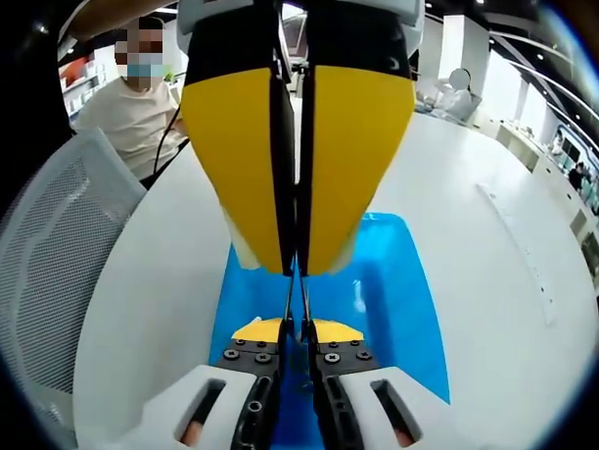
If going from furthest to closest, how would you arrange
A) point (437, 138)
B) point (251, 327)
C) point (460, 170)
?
point (437, 138)
point (460, 170)
point (251, 327)

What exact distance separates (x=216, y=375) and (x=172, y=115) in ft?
3.443

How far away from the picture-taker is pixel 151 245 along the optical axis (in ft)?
0.619

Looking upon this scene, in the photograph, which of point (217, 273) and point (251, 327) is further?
point (217, 273)

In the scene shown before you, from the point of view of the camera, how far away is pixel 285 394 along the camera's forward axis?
10.2cm

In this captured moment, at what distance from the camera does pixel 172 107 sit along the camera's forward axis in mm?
700

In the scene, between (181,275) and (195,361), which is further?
(181,275)

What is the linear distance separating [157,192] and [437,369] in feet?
1.196

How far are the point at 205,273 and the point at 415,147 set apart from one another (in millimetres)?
425

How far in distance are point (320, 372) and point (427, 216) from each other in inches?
8.90

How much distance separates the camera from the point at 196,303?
14.8 centimetres

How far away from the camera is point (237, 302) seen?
119 mm

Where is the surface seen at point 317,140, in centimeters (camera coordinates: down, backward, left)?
(-1.6, -3.7, -0.3)

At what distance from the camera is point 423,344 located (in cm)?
9.0

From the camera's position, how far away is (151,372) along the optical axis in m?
0.100

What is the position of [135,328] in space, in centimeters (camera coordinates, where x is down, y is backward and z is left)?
(9.2, -12.3, 14.6)

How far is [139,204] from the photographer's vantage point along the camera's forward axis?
0.239 meters

